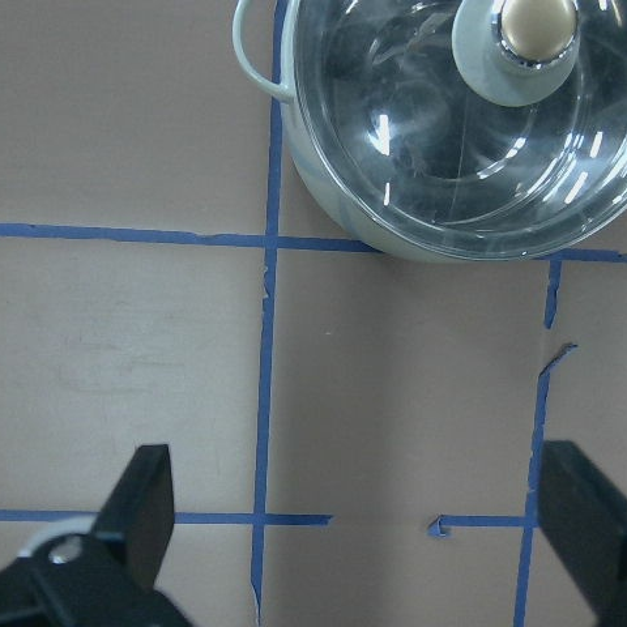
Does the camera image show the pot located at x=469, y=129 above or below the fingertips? The pot located at x=469, y=129 appears above the fingertips in the camera image.
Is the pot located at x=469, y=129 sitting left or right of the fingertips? Right, that's it.
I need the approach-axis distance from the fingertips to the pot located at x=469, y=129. About 30.8 cm along the axis.
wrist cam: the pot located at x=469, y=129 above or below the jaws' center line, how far The pot located at x=469, y=129 is 10.8 cm up.
